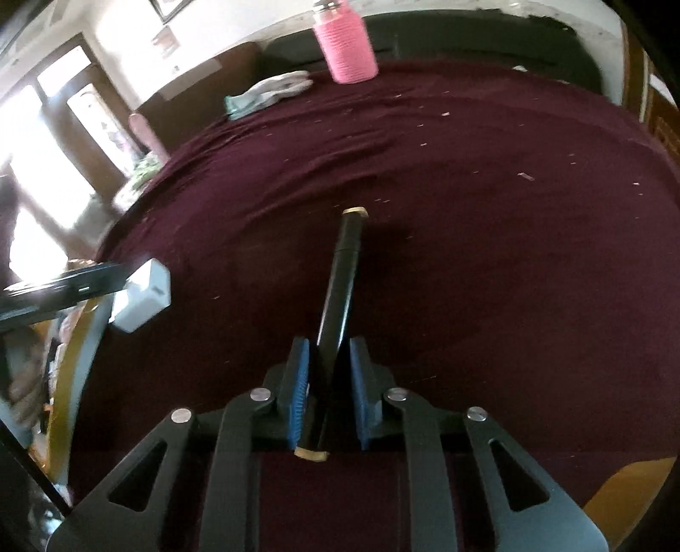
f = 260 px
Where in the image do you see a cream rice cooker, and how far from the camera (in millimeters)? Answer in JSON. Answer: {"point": null, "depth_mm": null}
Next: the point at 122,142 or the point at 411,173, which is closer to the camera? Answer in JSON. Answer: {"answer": "point at 411,173"}
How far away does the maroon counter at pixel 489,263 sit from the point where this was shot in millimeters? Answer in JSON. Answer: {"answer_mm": 122}
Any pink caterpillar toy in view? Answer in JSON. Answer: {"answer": false}
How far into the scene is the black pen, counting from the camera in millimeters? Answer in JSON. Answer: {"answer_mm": 127}
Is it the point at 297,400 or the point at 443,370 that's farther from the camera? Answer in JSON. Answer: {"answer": "point at 443,370"}
